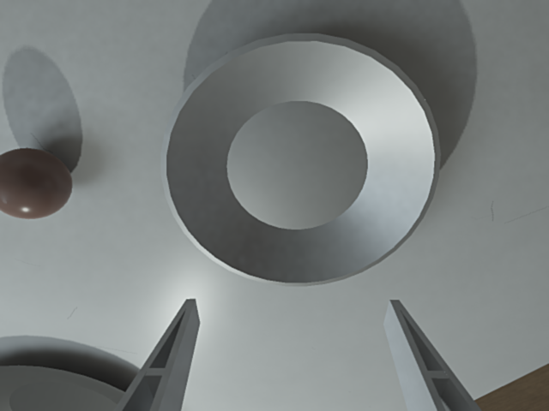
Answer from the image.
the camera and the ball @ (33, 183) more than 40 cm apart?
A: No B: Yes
A
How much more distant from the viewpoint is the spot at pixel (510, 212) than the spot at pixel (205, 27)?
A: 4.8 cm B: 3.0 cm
A
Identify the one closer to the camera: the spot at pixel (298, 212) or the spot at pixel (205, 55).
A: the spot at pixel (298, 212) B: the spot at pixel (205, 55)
B
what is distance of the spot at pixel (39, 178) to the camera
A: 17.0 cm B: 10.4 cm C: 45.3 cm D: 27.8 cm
A
